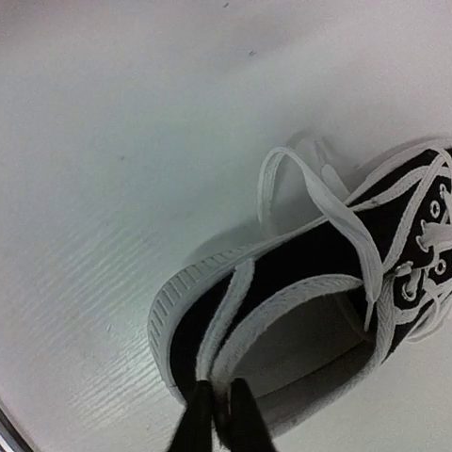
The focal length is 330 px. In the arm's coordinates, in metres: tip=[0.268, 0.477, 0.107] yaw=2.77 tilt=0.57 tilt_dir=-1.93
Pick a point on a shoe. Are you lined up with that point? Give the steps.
Shoe: pixel (383, 237)
Going straight down, the gripper lands at: (227, 325)
Error right in the picture ~ 0.085 m
Error up in the picture ~ 0.051 m
Picture right, in the arm's axes = (cos(yaw), sin(yaw)) = (cos(2.77), sin(2.77)) = (-0.932, 0.363)
Picture up, in the arm's axes = (-sin(yaw), cos(yaw)) = (-0.363, -0.932)
Move = error right * picture right + error up * picture up = 0.085 * (-0.932, 0.363) + 0.051 * (-0.363, -0.932) = (-0.098, -0.017) m
New position = tip + move = (0.268, 0.477) + (-0.098, -0.017) = (0.170, 0.460) m
Distance to move = sqrt((-0.098)**2 + (-0.017)**2) = 0.099 m
Lined up (within 0.02 m)? 0.099 >= 0.02, so no
